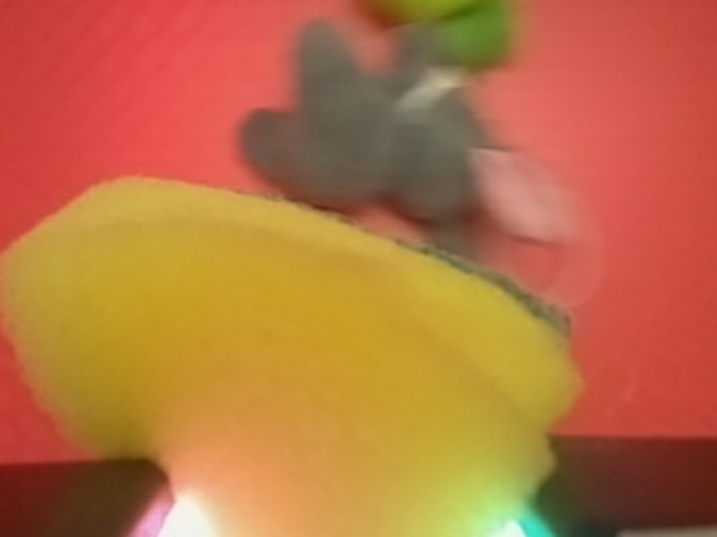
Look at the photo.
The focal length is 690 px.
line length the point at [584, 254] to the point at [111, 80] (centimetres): 15.4
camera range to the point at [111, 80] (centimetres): 20.5
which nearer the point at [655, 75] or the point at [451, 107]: point at [451, 107]
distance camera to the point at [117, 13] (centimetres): 20.4
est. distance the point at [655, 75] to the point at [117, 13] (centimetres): 16.6
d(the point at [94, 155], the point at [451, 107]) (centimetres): 10.8
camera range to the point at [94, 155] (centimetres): 20.5
